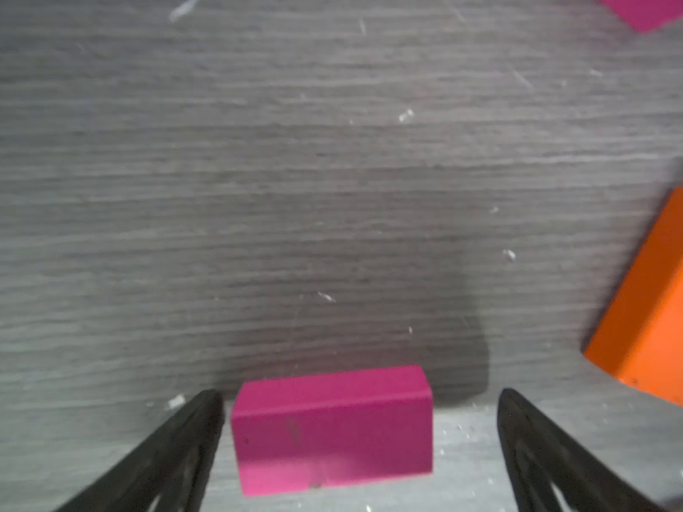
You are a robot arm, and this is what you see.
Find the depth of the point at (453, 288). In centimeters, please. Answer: 9.2 cm
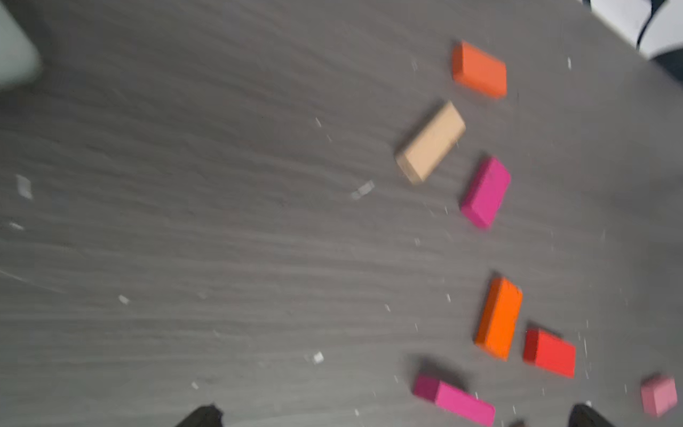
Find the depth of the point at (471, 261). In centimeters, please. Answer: 31.4 cm
